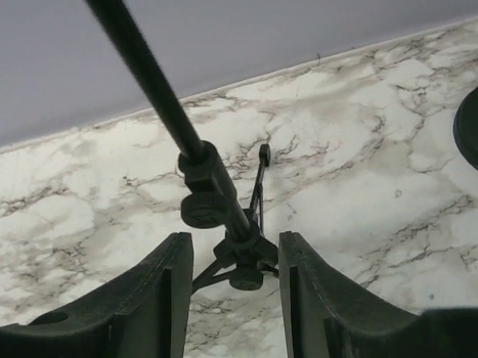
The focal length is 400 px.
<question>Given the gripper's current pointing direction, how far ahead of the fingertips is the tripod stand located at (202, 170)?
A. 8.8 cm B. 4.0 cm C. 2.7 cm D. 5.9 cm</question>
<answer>B</answer>
